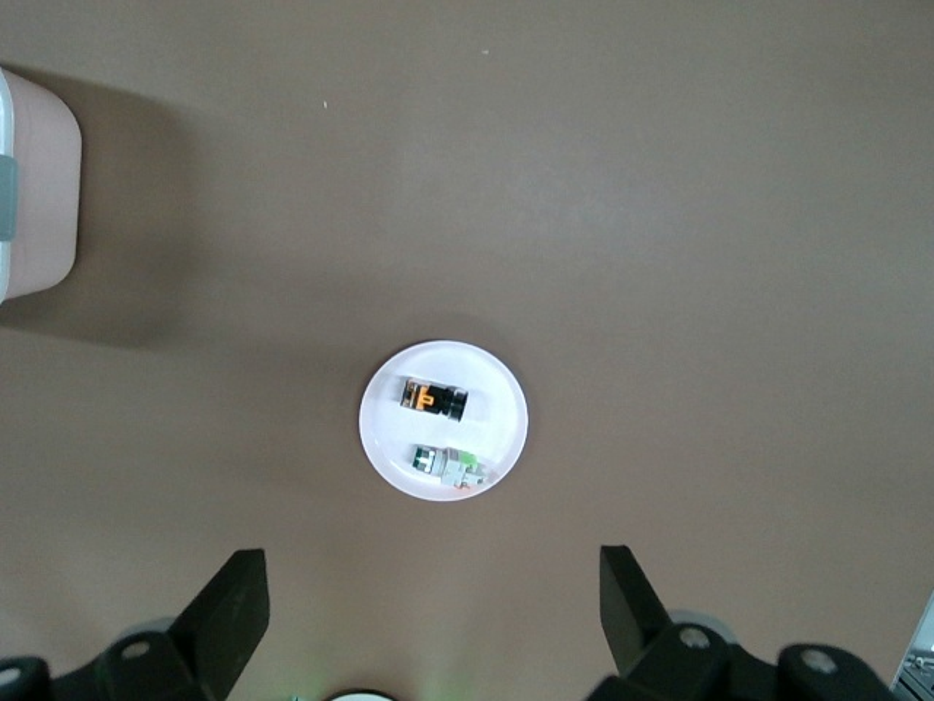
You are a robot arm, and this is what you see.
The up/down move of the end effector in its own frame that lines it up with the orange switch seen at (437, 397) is 4.1 cm down.
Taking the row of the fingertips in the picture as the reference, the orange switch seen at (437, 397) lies above it.
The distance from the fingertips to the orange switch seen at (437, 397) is 45.0 cm.
